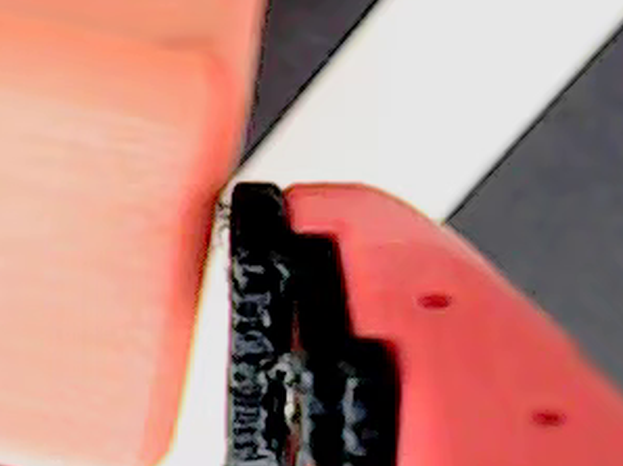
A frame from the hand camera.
Prompt: Need the farther of the point at 103,189 and the point at 356,115 from the camera.
Response: I'd go with the point at 356,115.

Prompt: Depth reading at the point at 488,21? Roughly is fine.
Response: That's 9 centimetres.

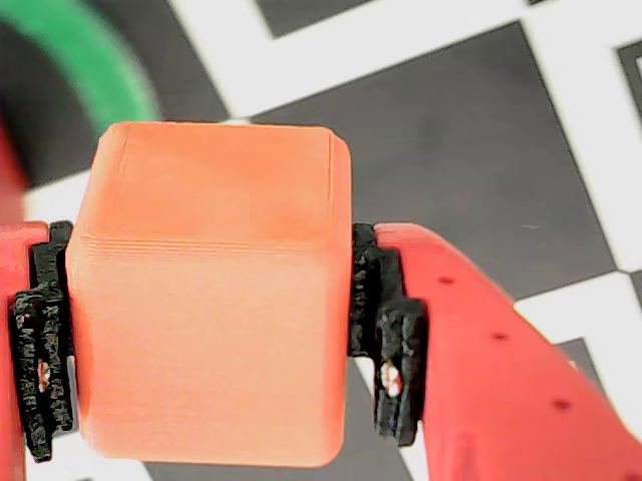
Prompt: Depth reading at the point at 358,387? Roughly is fine.
Response: That's 19 centimetres.

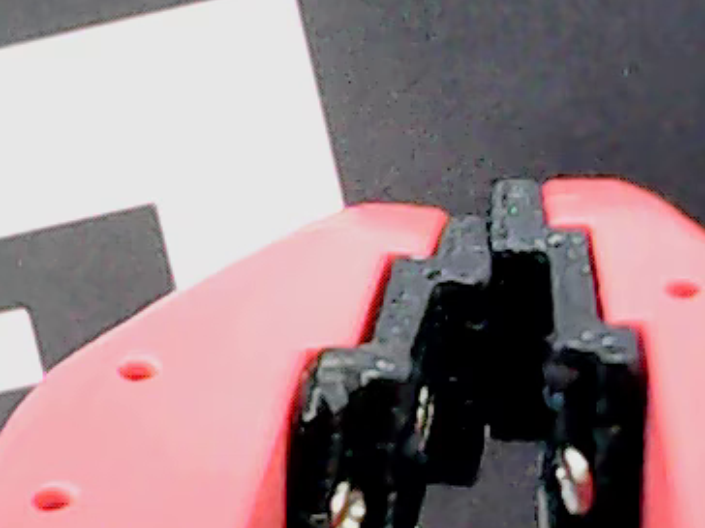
Prompt: Depth reading at the point at 18,20? Roughly is fine.
Response: That's 19 centimetres.

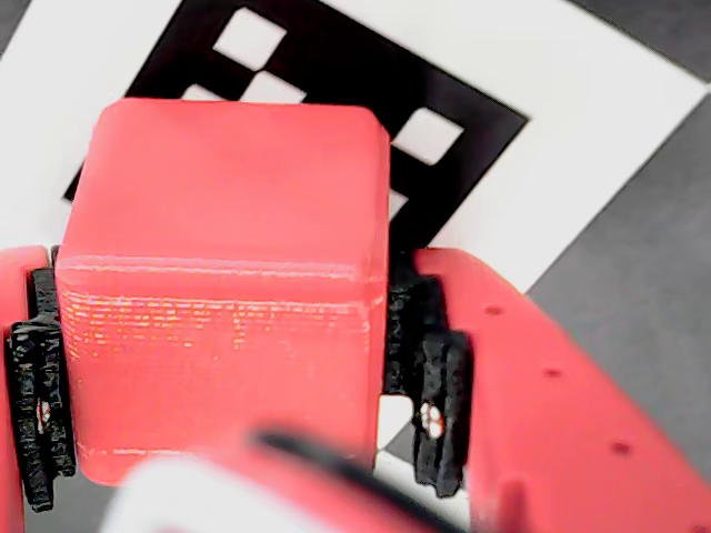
Prompt: Depth reading at the point at 453,43? Roughly is fine.
Response: That's 5 centimetres.

